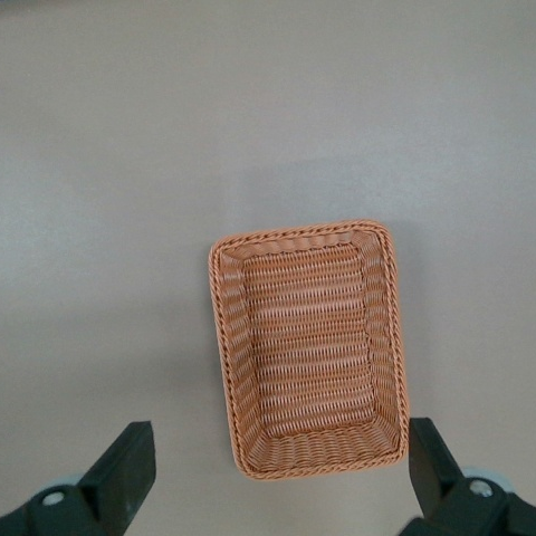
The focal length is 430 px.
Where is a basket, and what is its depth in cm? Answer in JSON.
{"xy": [304, 296], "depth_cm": 62.9}
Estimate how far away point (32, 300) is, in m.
0.63
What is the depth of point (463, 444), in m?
0.65
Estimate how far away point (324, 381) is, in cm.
64.3
